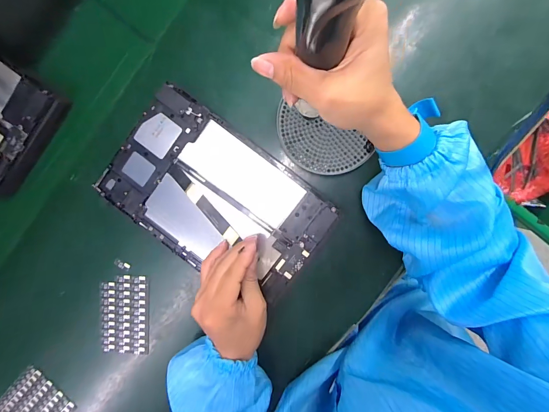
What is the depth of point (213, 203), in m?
0.321
